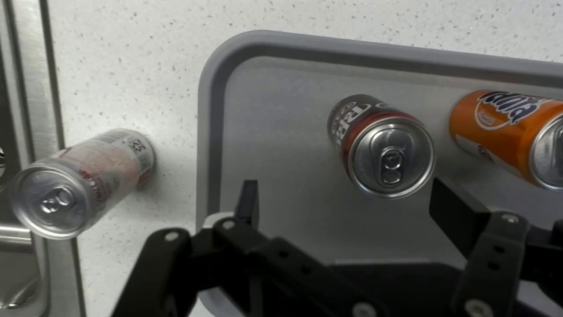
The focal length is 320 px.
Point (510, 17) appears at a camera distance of 278 millimetres.
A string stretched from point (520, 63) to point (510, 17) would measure 40 millimetres.
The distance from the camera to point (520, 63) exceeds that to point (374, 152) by 84 millimetres.
